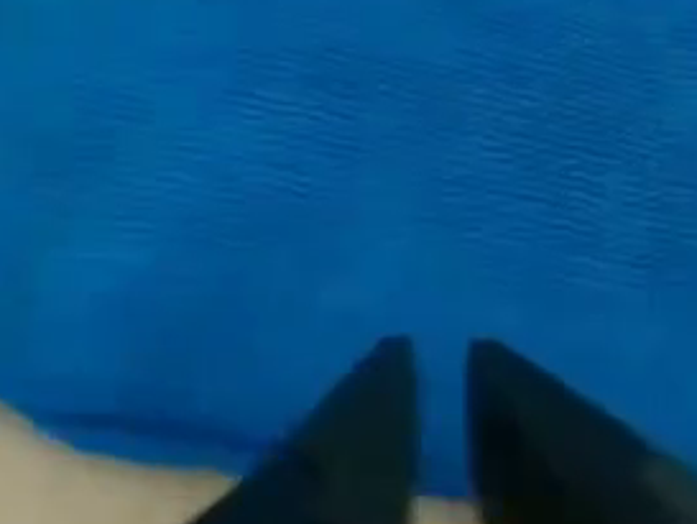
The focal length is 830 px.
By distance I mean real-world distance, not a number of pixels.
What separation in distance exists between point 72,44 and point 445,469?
8.4 cm

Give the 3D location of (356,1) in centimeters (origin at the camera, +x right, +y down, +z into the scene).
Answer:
(0.1, -4.2, 13.3)

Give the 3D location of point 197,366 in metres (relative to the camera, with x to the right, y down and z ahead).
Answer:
(-0.021, 0.015, 0.119)

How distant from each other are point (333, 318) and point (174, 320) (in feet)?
0.075

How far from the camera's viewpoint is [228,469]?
11.7 centimetres

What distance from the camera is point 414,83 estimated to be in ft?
0.433

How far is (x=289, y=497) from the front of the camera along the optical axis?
6.5 centimetres

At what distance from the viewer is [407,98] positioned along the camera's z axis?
0.131 meters

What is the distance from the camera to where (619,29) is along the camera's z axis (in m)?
0.139

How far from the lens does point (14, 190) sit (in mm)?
119

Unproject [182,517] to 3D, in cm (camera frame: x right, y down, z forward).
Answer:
(-2.3, 3.5, 11.6)

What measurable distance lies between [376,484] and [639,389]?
0.075 meters

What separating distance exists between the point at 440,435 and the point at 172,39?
0.238 ft

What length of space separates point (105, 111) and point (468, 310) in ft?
0.204

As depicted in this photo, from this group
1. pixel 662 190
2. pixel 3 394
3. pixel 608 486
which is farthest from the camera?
pixel 662 190

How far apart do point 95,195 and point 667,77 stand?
0.315ft

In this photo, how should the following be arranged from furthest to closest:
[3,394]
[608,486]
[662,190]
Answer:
[662,190] > [3,394] > [608,486]

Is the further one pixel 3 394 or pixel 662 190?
pixel 662 190

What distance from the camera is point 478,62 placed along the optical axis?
134 millimetres

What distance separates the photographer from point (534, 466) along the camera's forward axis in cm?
7.5

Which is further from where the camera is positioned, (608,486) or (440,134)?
(440,134)

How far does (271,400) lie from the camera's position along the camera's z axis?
4.70 inches
